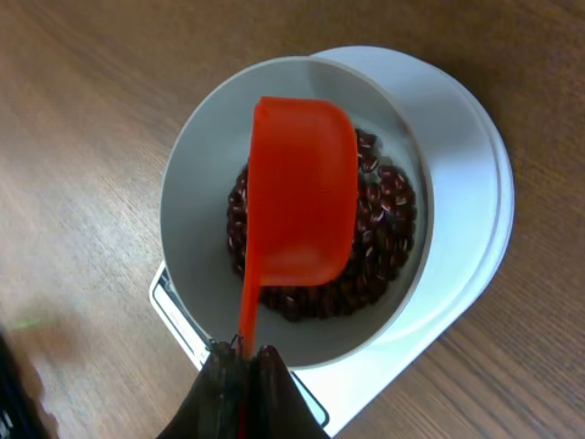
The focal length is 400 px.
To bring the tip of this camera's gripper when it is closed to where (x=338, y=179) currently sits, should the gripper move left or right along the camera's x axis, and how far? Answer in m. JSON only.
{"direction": "right", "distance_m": 0.021}

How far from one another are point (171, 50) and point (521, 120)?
0.244 m

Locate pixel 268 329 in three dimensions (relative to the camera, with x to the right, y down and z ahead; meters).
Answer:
(-0.011, 0.050, 0.178)

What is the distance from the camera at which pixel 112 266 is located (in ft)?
1.070

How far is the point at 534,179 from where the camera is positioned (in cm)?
19.0

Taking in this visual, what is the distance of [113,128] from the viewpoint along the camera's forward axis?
33.2 cm

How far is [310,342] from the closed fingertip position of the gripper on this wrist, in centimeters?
7.5

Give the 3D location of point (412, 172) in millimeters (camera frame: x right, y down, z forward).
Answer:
(49, -19, 169)

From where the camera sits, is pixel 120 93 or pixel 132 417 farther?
pixel 120 93

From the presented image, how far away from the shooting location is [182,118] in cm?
29.3

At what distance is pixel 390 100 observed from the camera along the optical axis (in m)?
0.134

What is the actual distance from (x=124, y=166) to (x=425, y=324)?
261mm

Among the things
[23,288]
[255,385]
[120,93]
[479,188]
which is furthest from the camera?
[23,288]

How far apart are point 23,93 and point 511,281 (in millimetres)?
485

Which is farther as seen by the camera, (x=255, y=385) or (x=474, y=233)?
(x=474, y=233)

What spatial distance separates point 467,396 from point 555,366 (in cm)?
4.0

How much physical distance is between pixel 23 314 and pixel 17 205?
11.9 cm

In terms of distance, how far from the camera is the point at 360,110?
17.1 centimetres

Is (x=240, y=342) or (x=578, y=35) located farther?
(x=578, y=35)

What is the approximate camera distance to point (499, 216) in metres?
0.169

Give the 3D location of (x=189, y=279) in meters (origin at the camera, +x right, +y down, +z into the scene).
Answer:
(-0.048, 0.028, 0.182)

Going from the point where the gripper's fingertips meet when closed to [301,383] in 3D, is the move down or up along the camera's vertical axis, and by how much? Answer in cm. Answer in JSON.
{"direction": "down", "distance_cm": 5.4}

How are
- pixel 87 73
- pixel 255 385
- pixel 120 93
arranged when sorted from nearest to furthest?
pixel 255 385
pixel 120 93
pixel 87 73

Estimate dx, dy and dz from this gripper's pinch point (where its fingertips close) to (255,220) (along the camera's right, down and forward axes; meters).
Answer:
(0.001, -0.035, 0.002)

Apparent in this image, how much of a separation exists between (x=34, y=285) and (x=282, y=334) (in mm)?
337

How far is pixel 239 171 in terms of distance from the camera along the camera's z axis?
20.5cm

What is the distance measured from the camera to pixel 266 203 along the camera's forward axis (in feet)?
0.316
